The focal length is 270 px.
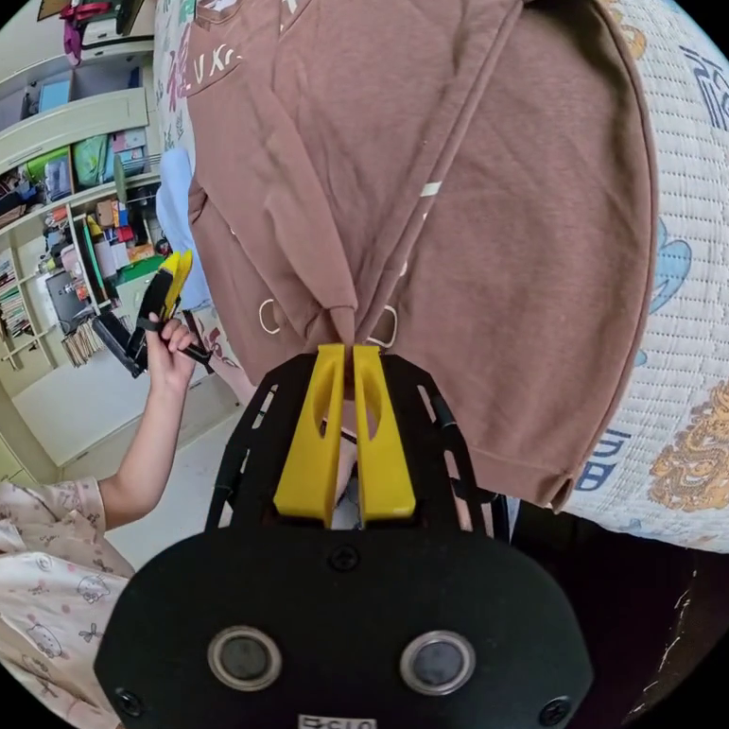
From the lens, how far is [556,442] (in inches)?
10.73

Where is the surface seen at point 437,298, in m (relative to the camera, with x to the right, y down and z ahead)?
(0.081, -0.073, 0.284)

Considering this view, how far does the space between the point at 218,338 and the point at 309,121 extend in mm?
844

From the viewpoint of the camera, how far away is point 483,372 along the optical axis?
0.30 m

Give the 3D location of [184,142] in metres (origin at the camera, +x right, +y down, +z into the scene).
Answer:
(-0.504, -0.634, 0.487)

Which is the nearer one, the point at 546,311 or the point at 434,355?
the point at 546,311

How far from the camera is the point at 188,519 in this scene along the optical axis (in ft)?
6.21

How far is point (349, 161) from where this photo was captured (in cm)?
25.5

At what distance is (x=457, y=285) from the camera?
26.5 cm

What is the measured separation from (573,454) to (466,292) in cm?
24.0

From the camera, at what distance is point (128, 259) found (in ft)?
7.20

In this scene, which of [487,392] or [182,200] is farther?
[182,200]

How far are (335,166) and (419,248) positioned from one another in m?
0.15

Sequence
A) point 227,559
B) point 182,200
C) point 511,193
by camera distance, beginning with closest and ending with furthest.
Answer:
point 227,559 → point 511,193 → point 182,200

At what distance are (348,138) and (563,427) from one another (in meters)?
0.41

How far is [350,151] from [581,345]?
0.32 metres

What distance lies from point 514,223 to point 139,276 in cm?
339.8

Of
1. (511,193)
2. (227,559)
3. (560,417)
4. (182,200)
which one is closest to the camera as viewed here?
(227,559)

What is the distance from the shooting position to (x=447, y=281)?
0.880 feet

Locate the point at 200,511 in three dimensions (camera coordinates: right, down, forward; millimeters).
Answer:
(-1498, 1380, 1982)

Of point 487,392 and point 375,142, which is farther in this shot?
point 487,392

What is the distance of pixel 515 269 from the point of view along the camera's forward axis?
8.75 inches

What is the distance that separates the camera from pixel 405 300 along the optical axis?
31.1cm
